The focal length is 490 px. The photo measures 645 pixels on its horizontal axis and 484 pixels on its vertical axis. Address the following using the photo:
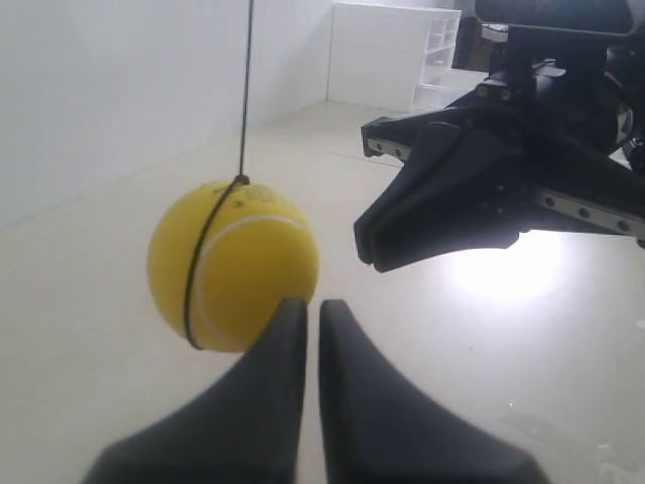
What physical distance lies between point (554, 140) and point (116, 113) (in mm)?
568

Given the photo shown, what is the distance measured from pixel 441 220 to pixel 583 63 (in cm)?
10.1

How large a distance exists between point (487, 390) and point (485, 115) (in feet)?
0.783

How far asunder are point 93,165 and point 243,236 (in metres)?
0.561

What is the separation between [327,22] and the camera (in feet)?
3.599

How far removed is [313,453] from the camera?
31.9 centimetres

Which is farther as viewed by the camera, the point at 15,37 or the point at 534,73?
the point at 15,37

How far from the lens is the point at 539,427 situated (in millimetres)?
346

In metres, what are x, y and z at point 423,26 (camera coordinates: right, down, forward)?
(0.227, -0.424, 1.099)

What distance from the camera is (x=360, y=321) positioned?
1.442 ft

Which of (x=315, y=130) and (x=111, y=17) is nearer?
(x=111, y=17)

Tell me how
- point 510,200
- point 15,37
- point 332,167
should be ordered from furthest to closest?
point 332,167
point 15,37
point 510,200

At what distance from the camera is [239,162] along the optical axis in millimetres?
774

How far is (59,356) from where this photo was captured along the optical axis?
380 millimetres

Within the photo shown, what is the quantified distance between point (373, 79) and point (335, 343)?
1.136 metres

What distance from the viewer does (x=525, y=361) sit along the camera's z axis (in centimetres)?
40.6

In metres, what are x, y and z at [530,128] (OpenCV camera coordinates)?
(0.087, -0.038, 0.206)

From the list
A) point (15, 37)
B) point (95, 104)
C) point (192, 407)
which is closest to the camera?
point (192, 407)

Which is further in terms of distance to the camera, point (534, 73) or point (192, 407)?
point (534, 73)

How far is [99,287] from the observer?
1.514 ft

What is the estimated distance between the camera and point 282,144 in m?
0.877

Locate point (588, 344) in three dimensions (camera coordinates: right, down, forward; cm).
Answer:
(23.0, 10.7, 43.0)

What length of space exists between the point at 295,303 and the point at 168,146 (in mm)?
679
